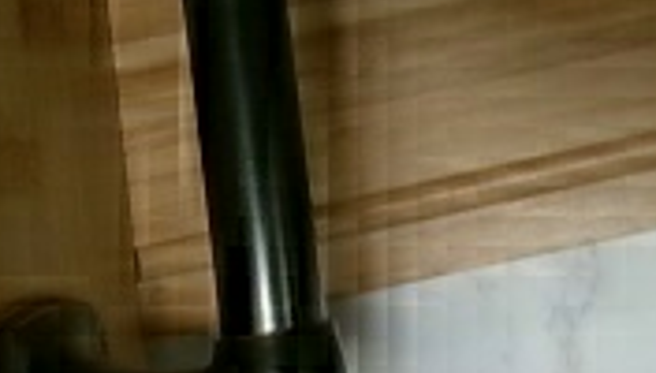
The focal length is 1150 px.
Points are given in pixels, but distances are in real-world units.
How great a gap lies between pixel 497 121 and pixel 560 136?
0.057ft

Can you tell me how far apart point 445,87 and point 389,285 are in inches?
2.15

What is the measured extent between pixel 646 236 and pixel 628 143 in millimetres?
29

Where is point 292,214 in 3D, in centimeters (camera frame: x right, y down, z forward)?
(-0.7, 0.6, 24.9)

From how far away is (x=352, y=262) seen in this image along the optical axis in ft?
1.02

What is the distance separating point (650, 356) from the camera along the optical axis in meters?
0.30

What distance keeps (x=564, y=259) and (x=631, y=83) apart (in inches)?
2.07

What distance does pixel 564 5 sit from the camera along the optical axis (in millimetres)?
296

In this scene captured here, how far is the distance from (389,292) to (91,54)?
0.10m

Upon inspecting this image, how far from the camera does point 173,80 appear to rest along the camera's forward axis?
12.57 inches

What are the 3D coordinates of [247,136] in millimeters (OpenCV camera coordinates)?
(-17, -11, 250)

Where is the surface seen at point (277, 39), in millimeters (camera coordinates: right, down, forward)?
(-11, -32, 253)

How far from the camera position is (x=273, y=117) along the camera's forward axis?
0.821 feet

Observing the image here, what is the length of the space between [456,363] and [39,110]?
0.417 ft

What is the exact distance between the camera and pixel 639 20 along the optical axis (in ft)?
0.96

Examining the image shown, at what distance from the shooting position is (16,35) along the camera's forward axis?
0.27 metres

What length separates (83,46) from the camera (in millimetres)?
305

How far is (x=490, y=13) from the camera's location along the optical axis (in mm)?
300
